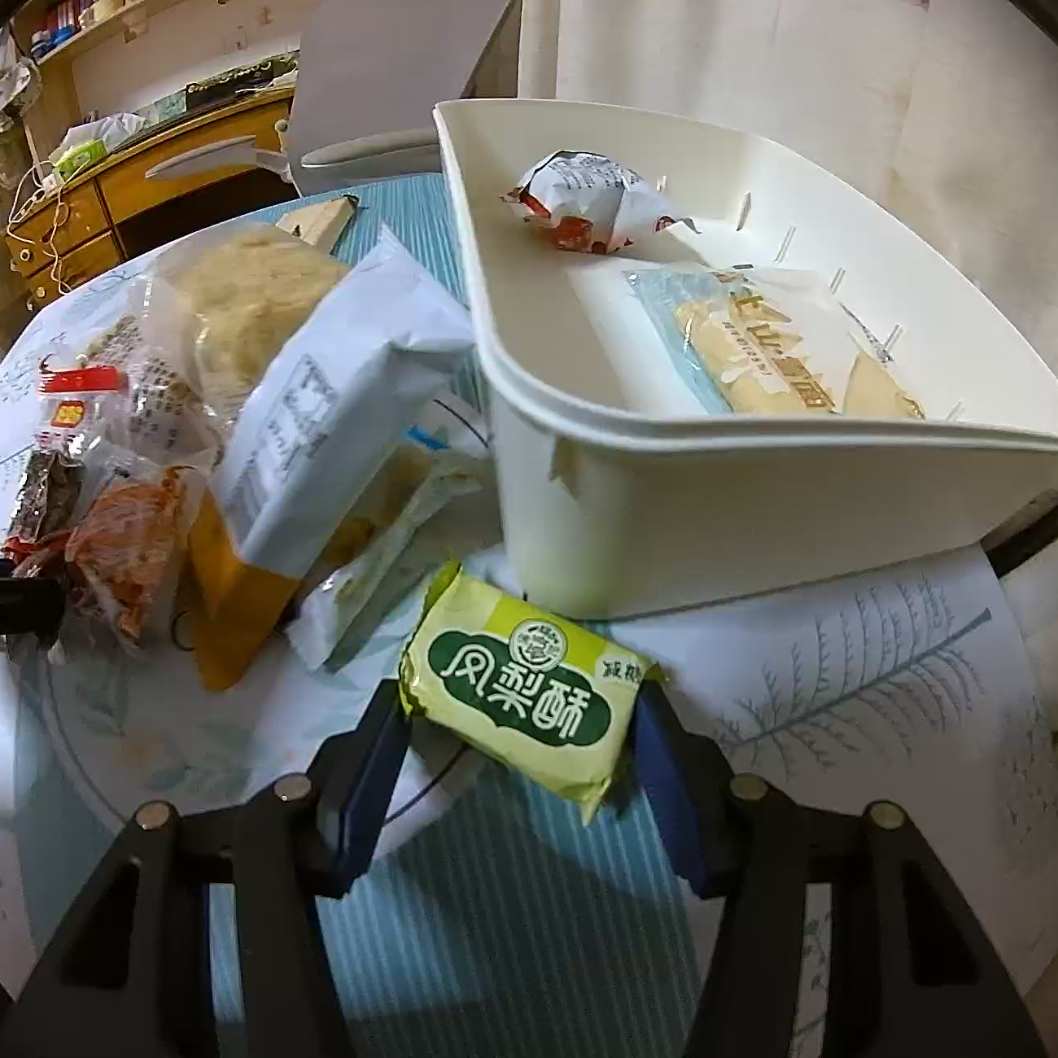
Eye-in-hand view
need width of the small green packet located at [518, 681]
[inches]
1.4 in
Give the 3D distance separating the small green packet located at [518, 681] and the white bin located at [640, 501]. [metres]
0.055 m
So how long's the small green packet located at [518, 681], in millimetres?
56 mm
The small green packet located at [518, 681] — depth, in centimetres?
11.3 cm
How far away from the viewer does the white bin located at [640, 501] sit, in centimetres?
7.7 cm
